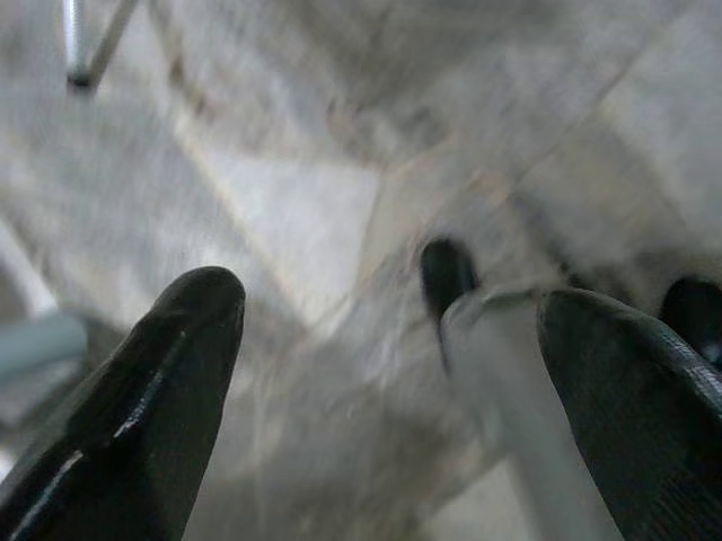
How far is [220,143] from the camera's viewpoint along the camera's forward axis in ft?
2.121

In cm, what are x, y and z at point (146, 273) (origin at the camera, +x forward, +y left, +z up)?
(67.7, 32.8, -0.6)

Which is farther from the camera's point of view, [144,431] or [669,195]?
[669,195]

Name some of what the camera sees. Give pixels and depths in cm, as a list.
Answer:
- marble floor (283,214): 64.1 cm

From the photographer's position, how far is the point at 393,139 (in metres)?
0.614

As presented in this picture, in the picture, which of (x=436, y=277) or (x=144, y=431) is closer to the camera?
(x=144, y=431)

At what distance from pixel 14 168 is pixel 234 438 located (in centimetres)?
53.4

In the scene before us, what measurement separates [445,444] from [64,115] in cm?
73.7

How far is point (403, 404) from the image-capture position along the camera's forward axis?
2.098ft

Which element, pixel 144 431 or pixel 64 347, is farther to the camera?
pixel 64 347

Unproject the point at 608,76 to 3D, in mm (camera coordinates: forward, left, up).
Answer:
(581, -308, 246)

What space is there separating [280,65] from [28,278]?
1.672ft

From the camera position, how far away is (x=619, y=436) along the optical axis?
0.073 metres

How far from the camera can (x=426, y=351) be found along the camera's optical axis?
630 millimetres

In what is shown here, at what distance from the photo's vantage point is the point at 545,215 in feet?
1.969

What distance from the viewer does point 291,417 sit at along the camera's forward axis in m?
0.661

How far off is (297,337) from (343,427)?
0.476 feet

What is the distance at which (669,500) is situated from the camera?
0.204ft
